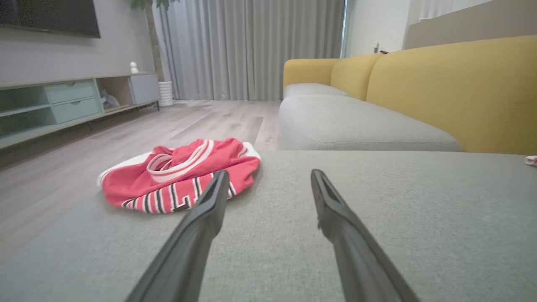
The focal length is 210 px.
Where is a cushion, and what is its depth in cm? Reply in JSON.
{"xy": [327, 122], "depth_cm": 78.6}
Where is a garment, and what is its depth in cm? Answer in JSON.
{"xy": [155, 183], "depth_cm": 30.9}
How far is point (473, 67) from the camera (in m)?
0.689
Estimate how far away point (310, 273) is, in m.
0.189
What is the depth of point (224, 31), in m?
3.381
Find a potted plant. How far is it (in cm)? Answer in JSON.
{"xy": [165, 95], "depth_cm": 304.2}
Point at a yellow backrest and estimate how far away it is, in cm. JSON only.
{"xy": [459, 85], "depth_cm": 74.3}
